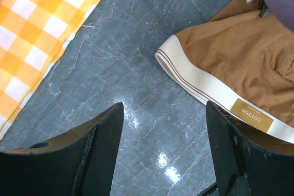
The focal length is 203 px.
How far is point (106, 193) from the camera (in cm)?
10.5
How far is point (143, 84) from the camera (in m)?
0.29
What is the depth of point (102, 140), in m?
0.10
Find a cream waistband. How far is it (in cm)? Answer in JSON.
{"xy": [205, 86], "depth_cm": 28.4}
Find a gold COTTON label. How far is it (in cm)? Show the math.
Location: (251, 116)
Opposite edges: (234, 105), (270, 127)
Span in pixels = sqrt((270 - 234)**2 + (127 - 105)**2) = 42 px
Real span ~ 5.8 cm
Depth = focal length * real span / span in pixels = 203 * 5.8 / 42 = 28.0 cm
